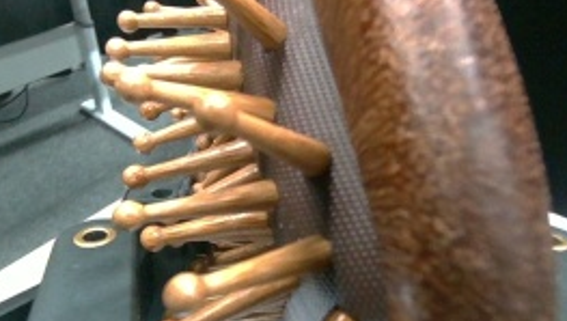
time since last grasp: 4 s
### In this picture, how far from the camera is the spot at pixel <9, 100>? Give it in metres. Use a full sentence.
In this image, the depth of the spot at pixel <9, 100> is roughly 2.02m.

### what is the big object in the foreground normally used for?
it's normally used for brushing and detangling hair.

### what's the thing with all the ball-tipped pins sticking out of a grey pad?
it's a wooden hairbrush seen from close up.

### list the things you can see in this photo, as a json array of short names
["wooden hairbrush", "dark material with brass-coloured eyelet", "white metal leg or frame", "grey floor"]

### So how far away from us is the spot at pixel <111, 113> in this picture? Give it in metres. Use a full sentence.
The camera sees the spot at pixel <111, 113> at a depth of 1.85m.

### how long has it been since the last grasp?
4 seconds

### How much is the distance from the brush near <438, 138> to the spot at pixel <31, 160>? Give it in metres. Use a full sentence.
The brush near <438, 138> and the spot at pixel <31, 160> are 1.87m apart.

